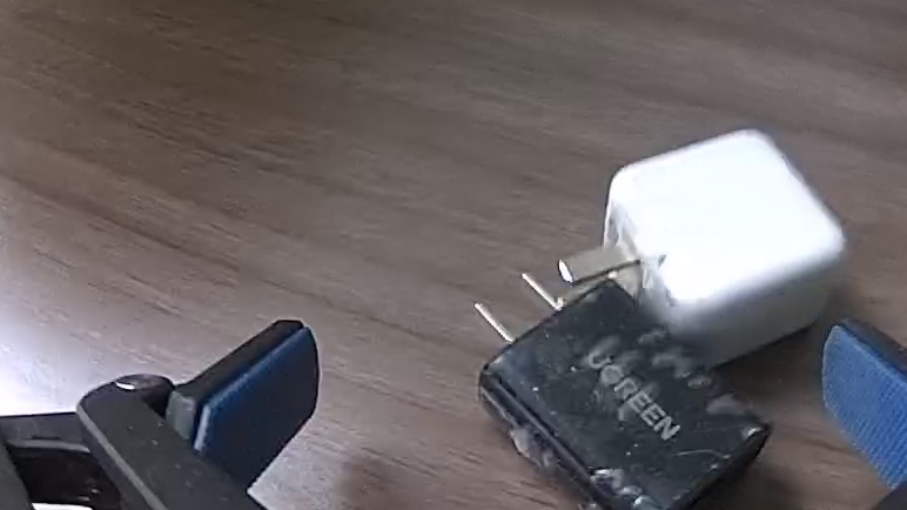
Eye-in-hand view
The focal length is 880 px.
Query: In the wrist camera's frame, what's the left/right, up/down and forward/back translation from the black plug adapter at (624, 424) to the white charger cube at (724, 245)?
A) left: 0.8 inches, then up: 1.2 inches, then forward: 0.9 inches
B) right: 0.8 inches, then up: 1.2 inches, then forward: 0.9 inches
C) left: 0.8 inches, then down: 1.2 inches, then forward: 0.9 inches
D) right: 0.8 inches, then down: 1.2 inches, then forward: 0.9 inches
Result: B)
Query: Is the white charger cube at (724, 245) narrow enough to fit between gripper fingers opened all the way to 3 inches?
A) No
B) Yes
Result: B)
